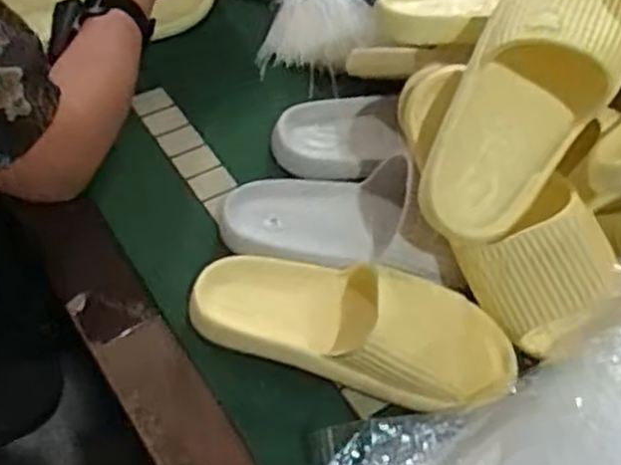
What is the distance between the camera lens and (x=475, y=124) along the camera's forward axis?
1.764ft

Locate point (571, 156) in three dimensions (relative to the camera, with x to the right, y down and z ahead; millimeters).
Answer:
(193, -56, 553)

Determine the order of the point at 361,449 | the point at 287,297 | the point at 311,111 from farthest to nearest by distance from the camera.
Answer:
the point at 311,111
the point at 287,297
the point at 361,449

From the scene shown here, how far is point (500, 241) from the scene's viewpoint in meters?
0.53

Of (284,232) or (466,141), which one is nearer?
(466,141)

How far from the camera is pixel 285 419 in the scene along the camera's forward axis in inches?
20.58

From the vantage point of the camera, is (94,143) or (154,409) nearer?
(154,409)

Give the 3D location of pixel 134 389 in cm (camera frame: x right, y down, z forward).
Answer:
(-13.0, 11.6, 53.8)

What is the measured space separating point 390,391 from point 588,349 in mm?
144

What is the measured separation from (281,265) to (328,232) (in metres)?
0.05

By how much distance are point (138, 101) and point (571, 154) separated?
1.299ft

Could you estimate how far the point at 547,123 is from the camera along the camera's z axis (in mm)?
530

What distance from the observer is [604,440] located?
49.6 centimetres

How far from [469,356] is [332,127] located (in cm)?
26.7

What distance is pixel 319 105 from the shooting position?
0.71m

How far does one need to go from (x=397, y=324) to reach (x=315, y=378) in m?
0.08

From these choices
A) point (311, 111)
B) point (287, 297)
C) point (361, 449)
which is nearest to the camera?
point (361, 449)

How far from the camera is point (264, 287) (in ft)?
1.92

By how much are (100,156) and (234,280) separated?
0.501ft

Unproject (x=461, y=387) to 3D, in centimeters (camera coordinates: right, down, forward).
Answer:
(10.8, 11.2, 53.0)

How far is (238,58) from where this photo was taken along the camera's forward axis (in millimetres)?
794

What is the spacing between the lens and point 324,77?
2.506 feet
